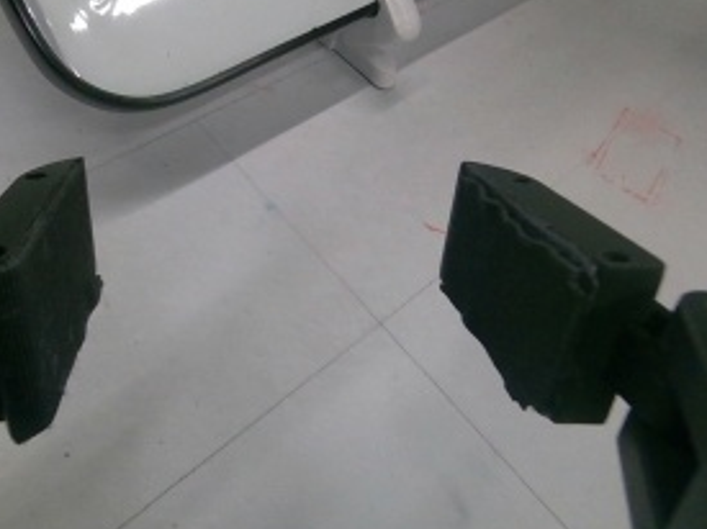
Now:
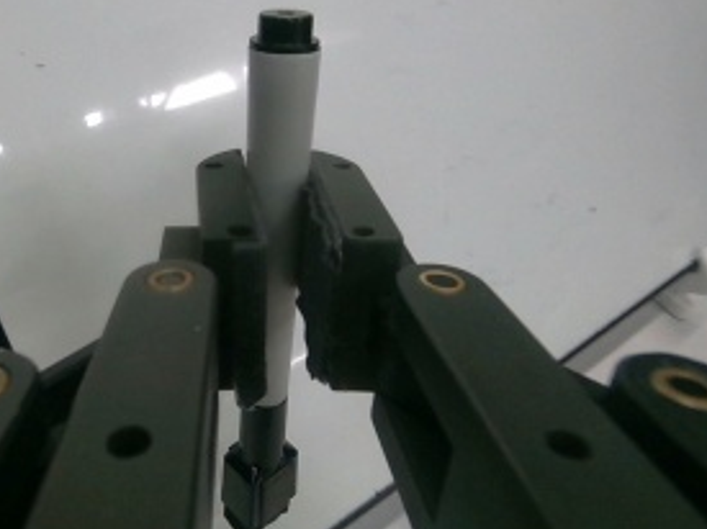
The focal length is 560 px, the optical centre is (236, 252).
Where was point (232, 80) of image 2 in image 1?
out of view
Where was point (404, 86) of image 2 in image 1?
out of view
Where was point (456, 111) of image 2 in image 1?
out of view
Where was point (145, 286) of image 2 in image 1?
on the gripper
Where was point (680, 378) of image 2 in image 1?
on the gripper
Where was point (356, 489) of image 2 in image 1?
[292, 20]
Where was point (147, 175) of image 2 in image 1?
out of view
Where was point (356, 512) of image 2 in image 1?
[294, 45]
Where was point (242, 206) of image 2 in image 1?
on the gripper
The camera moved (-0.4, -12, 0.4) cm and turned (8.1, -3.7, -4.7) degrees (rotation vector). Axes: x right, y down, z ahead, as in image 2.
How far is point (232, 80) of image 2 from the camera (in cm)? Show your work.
Same point in image 1: out of view, so can't triangulate
Estimated depth ≈ 15.7 cm
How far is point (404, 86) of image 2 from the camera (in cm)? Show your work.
Same point in image 1: out of view, so can't triangulate
Estimated depth ≈ 18.4 cm
